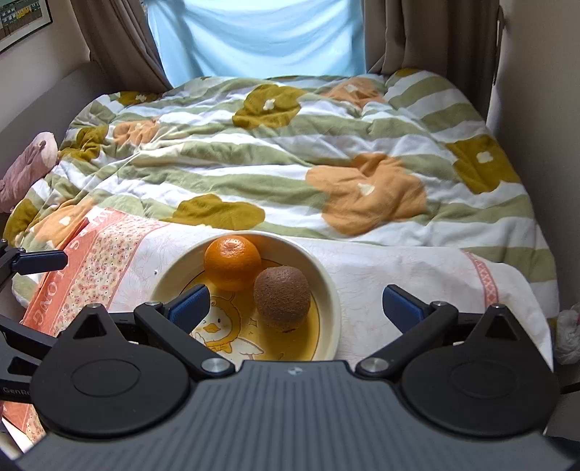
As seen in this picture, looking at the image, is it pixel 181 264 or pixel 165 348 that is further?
pixel 181 264

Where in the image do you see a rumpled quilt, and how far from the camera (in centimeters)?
(290, 155), 72.9 centimeters

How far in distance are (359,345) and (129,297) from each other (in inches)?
11.19

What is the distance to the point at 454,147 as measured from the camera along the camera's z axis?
0.68 meters

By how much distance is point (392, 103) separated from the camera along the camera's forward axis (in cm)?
88.1

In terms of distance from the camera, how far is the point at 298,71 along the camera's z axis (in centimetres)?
125.9

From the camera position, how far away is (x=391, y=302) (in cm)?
12.2

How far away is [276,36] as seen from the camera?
3.768 ft

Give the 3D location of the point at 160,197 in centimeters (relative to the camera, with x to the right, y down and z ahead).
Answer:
(-38.7, -7.4, 72.0)

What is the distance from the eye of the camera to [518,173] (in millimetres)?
784

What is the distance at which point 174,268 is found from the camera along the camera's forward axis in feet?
0.92

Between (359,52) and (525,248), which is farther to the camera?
(359,52)

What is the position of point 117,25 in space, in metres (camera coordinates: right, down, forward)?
(-0.958, -1.070, 0.929)

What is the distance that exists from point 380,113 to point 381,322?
67.1 centimetres

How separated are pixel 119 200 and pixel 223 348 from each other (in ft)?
2.45

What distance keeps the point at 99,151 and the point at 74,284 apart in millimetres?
826

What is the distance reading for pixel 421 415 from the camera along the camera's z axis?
3.8cm

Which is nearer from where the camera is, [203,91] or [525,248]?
[525,248]
